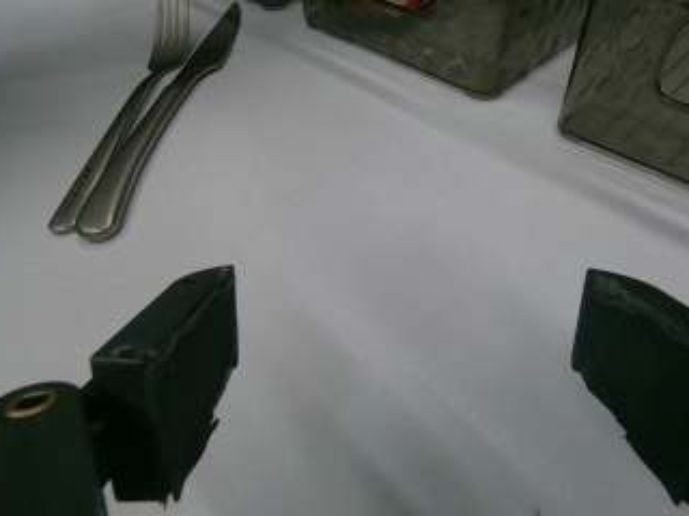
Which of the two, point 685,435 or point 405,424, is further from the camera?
point 405,424

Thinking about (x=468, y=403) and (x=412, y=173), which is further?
(x=412, y=173)

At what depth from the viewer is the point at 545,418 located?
126 mm

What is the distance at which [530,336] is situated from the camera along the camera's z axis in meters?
0.14

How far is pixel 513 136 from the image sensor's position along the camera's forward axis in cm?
20.9

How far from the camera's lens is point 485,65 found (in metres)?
0.22

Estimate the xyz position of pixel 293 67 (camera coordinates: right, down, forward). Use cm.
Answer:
(-2.9, -11.0, 27.0)

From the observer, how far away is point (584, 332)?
0.299 feet

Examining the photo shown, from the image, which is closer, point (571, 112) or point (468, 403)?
point (468, 403)

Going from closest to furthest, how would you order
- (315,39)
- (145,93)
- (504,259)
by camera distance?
(504,259) → (145,93) → (315,39)

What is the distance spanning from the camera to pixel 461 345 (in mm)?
144

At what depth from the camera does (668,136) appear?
0.567 ft

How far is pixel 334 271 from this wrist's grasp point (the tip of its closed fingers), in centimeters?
5.9

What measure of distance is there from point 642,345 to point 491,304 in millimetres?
78

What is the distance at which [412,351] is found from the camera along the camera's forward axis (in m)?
0.14

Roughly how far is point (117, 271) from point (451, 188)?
0.443 ft

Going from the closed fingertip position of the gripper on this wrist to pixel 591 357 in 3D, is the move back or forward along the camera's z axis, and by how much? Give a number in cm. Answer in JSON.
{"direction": "back", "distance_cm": 2.3}

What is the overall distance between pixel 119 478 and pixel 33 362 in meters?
0.12

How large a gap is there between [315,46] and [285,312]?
0.19 m

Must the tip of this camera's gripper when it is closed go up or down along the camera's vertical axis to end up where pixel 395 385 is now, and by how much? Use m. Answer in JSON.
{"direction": "down", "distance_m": 0.031}

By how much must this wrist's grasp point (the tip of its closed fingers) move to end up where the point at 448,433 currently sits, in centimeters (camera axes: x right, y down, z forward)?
(1.6, 4.2, 1.5)

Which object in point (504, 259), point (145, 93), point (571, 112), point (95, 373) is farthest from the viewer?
point (145, 93)

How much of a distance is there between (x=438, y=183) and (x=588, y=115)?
0.07 metres

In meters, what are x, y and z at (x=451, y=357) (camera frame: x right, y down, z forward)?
(0.033, 0.030, 0.142)

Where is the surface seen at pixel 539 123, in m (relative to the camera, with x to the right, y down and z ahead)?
(0.090, -0.062, 0.213)

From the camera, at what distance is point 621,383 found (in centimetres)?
8.0

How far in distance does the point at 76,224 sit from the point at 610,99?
0.22m
